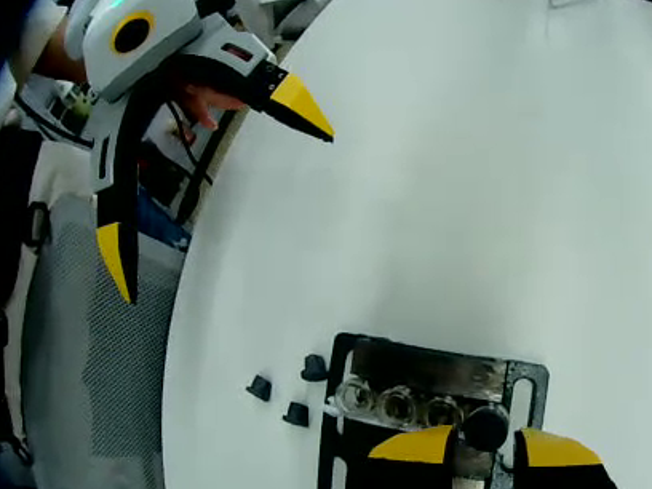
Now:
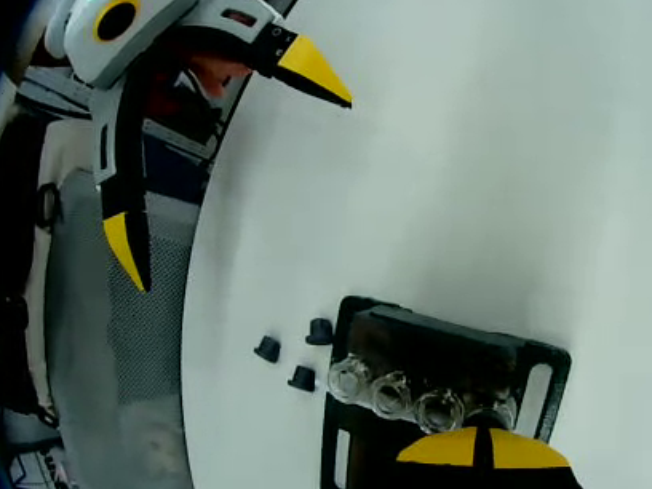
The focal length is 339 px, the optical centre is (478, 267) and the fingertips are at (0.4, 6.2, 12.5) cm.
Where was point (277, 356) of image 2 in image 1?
[268, 395]
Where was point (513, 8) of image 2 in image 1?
[470, 69]
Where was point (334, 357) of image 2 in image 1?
[330, 390]
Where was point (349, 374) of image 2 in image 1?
[352, 388]
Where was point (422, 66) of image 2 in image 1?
[392, 116]
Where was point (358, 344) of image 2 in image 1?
[359, 366]
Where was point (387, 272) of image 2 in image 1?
[369, 308]
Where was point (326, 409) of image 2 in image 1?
[322, 443]
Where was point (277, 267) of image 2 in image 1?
[266, 310]
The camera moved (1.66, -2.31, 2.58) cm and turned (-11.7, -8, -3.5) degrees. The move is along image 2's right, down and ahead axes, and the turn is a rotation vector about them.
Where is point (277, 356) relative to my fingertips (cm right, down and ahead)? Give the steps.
In image 1: (268, 395)
Lens distortion: too large to triangulate
Estimated depth ~ 19.6 cm
Right of the camera ~ -13.7 cm
Down from the camera ~ 6.1 cm
From the fingertips = (right, down, depth) - fingertips = (-13.7, 6.1, 19.6) - (0.4, 6.2, 12.5) = (-14.1, -0.1, 7.1) cm
Would the fingertips close on that exact spot? no
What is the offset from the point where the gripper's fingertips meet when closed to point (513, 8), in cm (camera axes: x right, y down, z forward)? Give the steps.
In image 1: (470, 69)
Lens distortion: too large to triangulate
Estimated depth ~ 20.0 cm
Right of the camera ~ 2.6 cm
Down from the camera ~ -19.5 cm
From the fingertips = (right, down, depth) - fingertips = (2.6, -19.5, 20.0) - (0.4, 6.2, 12.5) = (2.2, -25.7, 7.5) cm
Would the fingertips close on that exact spot? no
